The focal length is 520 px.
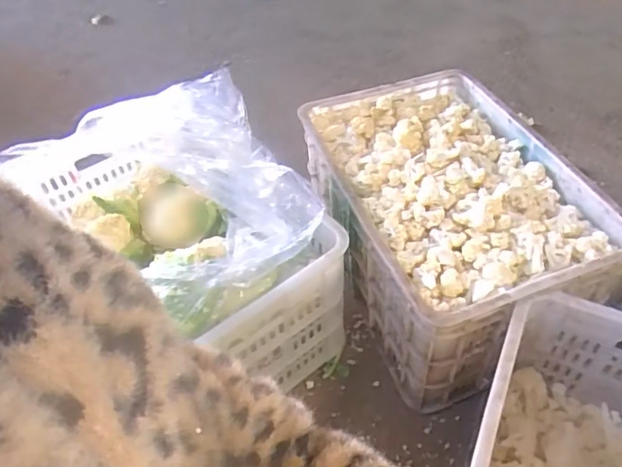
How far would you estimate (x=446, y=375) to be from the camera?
74.2 cm

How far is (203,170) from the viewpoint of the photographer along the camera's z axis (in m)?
0.713

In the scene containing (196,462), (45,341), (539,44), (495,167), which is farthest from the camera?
(539,44)

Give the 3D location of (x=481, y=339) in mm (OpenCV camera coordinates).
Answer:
(239, 149, 718)

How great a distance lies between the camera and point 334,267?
736 millimetres

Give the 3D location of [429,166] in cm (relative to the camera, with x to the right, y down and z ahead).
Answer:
(19.2, -10.8, 82.8)

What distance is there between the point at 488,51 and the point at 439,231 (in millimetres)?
923

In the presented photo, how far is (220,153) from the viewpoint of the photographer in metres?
0.721

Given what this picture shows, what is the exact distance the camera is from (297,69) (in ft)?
4.637

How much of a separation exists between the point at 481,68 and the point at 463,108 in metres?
0.595

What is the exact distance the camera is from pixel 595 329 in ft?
2.081

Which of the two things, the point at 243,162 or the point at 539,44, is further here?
the point at 539,44

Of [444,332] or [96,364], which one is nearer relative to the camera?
[96,364]

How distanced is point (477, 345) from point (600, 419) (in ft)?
0.615

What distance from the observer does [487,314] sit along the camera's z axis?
643mm

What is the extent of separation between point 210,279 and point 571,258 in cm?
49.2

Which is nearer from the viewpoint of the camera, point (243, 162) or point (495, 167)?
point (243, 162)

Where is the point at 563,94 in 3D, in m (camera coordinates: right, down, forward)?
(0.717, -0.396, 1.440)

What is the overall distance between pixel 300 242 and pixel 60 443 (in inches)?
20.72

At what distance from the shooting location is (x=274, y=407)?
0.290 m

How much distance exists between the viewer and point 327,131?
0.888 m

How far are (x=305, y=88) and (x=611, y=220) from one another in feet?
2.929

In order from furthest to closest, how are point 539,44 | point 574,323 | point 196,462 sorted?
point 539,44, point 574,323, point 196,462
